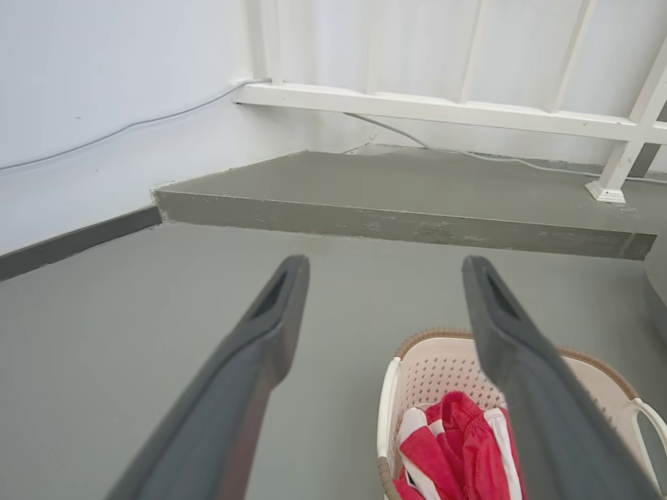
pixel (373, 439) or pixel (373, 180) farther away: Pixel (373, 180).
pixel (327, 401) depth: 550 mm.
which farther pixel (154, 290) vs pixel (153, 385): Pixel (154, 290).
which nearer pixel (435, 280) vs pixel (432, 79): Pixel (435, 280).
